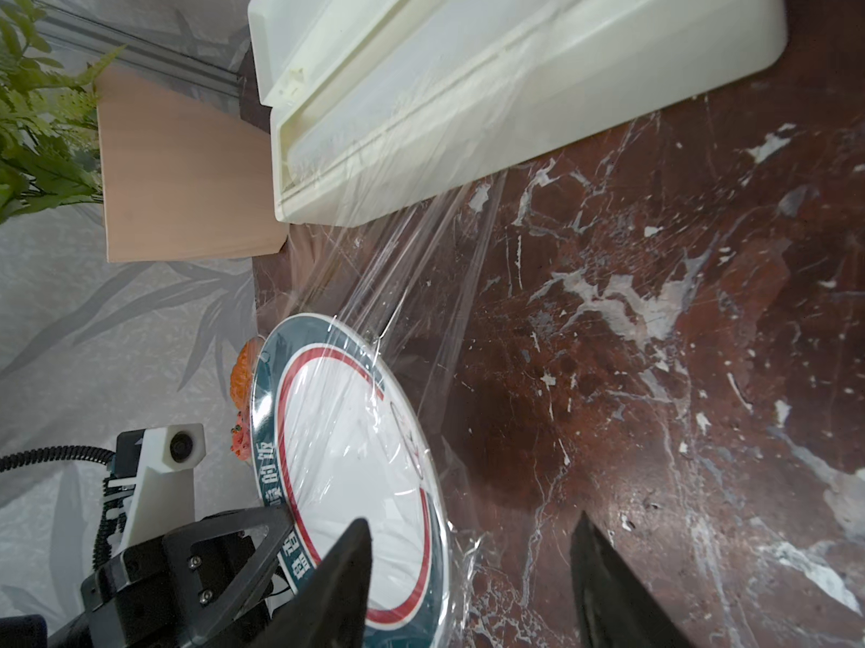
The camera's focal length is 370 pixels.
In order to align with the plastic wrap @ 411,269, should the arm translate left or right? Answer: Left
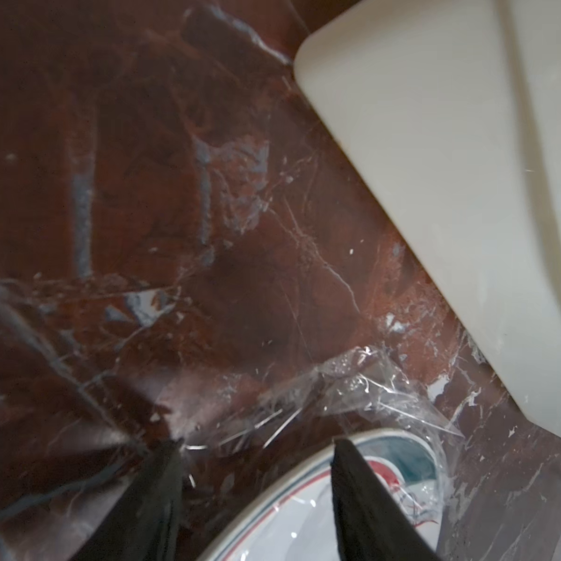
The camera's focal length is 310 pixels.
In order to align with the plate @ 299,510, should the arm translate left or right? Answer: Right
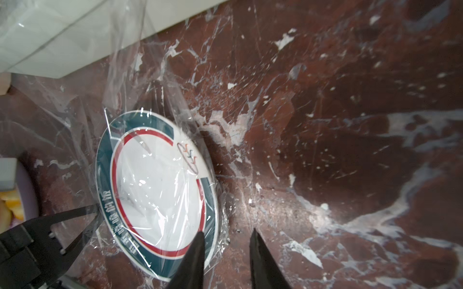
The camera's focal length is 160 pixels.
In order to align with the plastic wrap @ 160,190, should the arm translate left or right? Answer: Left
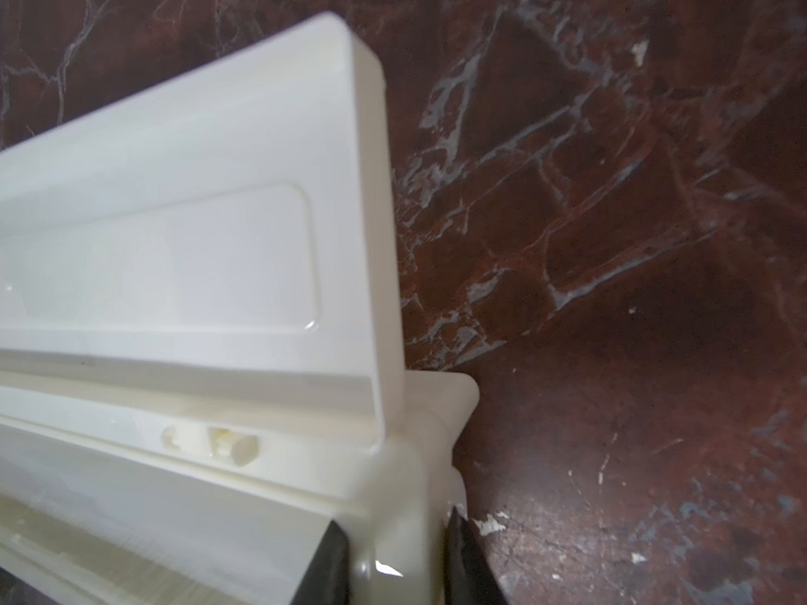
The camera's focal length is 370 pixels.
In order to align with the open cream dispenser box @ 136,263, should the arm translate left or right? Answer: Left
